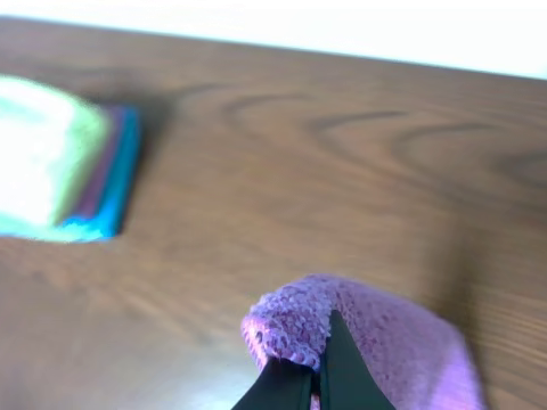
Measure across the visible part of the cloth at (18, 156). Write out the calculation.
Physical size: about 13.5 cm
Endpoints: (3, 213), (39, 84)
Size in the image = sqrt((39 - 3)^2 + (213 - 84)^2) = 134 px
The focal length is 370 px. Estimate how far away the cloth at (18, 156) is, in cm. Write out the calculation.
Depth = focal length * physical size / size in the image = 370 * 13.5 / 134 = 37.3 cm
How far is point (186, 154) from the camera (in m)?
0.43
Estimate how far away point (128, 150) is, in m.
0.42
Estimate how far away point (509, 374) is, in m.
0.29
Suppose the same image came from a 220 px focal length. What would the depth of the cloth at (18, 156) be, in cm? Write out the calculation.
Depth = focal length * physical size / size in the image = 220 * 13.5 / 134 = 22.2 cm
